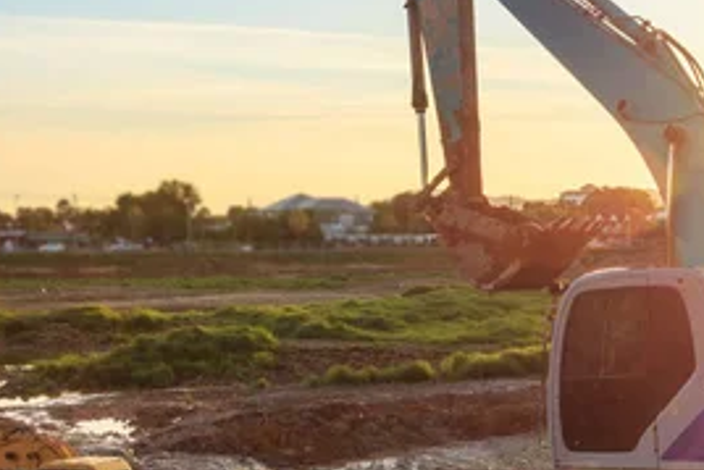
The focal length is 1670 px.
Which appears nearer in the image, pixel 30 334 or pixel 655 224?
pixel 655 224

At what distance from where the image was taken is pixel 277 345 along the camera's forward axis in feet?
134

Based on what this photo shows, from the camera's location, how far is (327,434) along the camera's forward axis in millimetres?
25294

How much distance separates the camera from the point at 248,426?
25619 millimetres

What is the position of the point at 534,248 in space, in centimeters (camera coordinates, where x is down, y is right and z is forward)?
(11, 148, 1344)

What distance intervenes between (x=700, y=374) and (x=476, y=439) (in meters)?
15.3

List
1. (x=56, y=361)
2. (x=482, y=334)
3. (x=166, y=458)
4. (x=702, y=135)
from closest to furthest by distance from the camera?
(x=702, y=135), (x=166, y=458), (x=56, y=361), (x=482, y=334)

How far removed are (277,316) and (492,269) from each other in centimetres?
3656

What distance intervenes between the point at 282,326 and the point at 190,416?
60.0ft

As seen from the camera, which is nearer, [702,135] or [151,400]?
[702,135]

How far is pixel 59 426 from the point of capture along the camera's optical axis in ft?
95.4

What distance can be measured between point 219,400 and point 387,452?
7515 millimetres

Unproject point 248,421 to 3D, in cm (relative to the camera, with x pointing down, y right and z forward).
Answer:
(292, -161, 2634)

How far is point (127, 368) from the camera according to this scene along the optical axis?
36411 mm

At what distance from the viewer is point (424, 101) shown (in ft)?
49.4

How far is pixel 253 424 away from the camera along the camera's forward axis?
2593cm

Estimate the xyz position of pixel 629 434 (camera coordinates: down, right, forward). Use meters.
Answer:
(1.37, 1.90, 11.34)

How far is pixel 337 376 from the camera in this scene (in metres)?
34.3

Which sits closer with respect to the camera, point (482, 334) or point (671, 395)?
point (671, 395)

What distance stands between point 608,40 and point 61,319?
3990 cm

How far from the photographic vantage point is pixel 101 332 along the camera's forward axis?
49924 millimetres

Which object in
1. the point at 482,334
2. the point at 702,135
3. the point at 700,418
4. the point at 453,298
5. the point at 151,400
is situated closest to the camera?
the point at 700,418

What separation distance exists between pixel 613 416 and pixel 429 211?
335 centimetres
